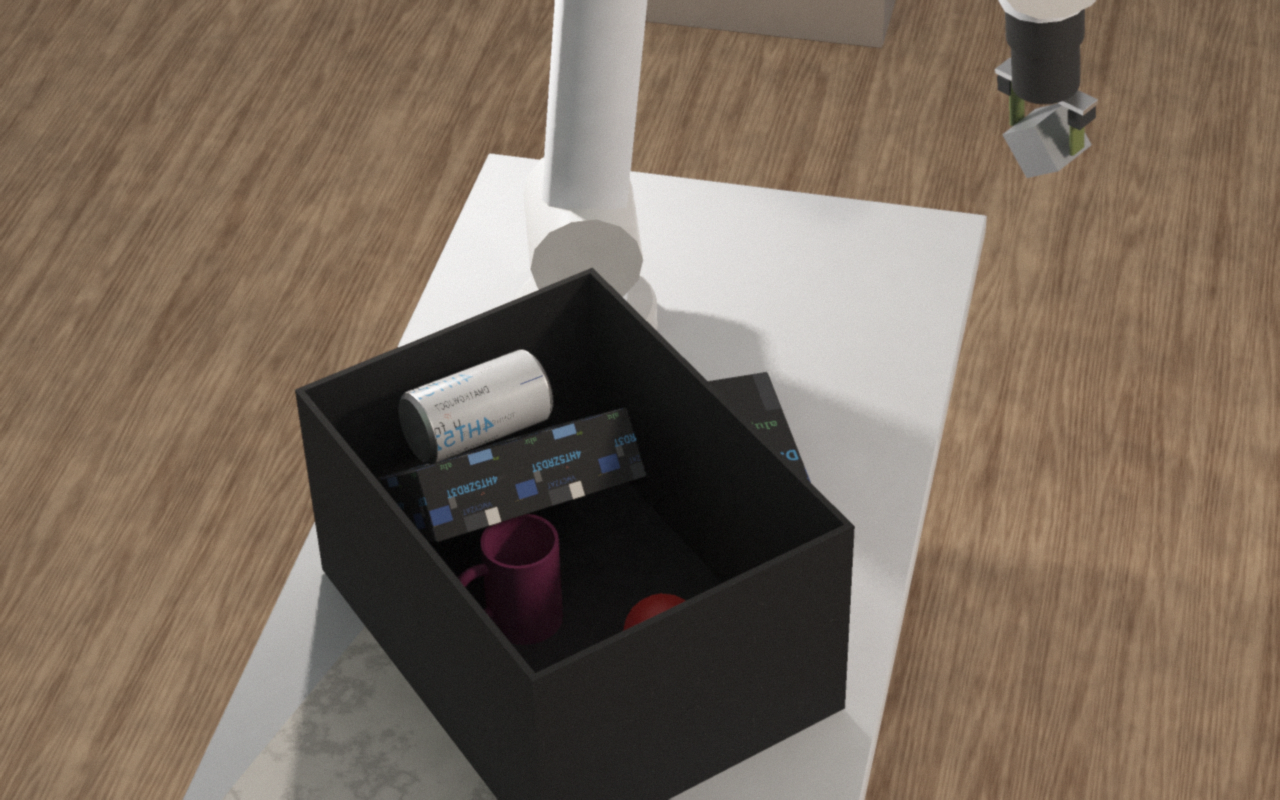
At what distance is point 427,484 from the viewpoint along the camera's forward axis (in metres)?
2.059

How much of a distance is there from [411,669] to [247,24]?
226.6 centimetres

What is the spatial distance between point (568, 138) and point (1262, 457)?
4.569 feet

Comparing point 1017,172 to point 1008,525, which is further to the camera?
point 1017,172

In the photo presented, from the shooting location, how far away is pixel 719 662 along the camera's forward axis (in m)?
1.970

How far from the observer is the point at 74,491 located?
10.860 feet

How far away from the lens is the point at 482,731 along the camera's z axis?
6.592 feet

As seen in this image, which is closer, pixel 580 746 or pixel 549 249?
pixel 580 746

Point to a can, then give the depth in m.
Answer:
[475,406], 2.114 m

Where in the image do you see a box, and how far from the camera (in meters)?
[517,475], 2.097 meters

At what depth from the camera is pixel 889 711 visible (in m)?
2.990

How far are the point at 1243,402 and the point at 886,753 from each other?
821mm

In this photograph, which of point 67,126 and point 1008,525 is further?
point 67,126

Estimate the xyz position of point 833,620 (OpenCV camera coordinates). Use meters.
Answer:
(0.160, 0.182, 2.026)

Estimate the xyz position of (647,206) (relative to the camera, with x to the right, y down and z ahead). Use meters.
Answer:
(0.008, -0.209, 2.656)

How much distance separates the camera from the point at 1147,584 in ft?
10.303

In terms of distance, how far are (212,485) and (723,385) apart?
1.131 metres

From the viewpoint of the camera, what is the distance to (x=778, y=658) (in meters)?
2.013

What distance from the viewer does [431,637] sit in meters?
2.033
